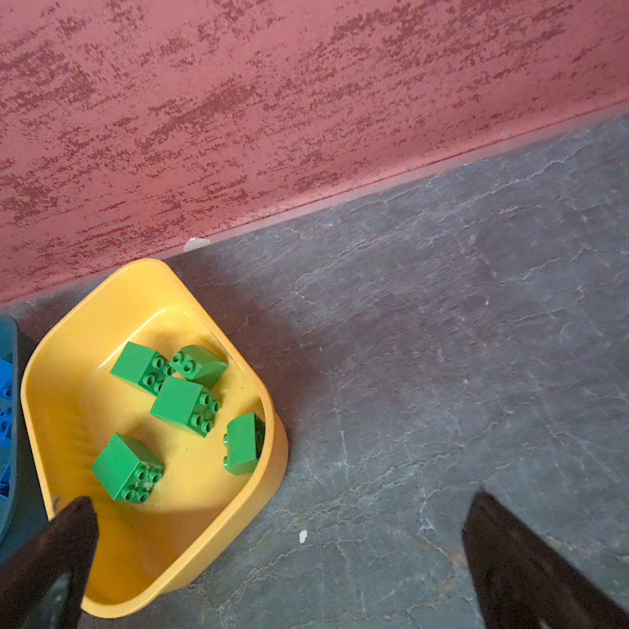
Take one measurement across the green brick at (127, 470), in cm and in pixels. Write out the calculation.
Real size ≈ 4.8 cm
Edge pixels: (101, 453), (152, 487)
Apparent size = sqrt((152 - 101)^2 + (487 - 453)^2) = 61 px
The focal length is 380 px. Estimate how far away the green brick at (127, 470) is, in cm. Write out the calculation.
Depth = focal length * real size / apparent size = 380 * 4.8 / 61 = 29.9 cm
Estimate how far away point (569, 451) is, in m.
0.226
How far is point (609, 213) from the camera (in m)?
0.287
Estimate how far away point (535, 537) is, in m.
0.075
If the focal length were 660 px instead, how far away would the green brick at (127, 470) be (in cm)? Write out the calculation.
Depth = focal length * real size / apparent size = 660 * 4.8 / 61 = 51.9 cm
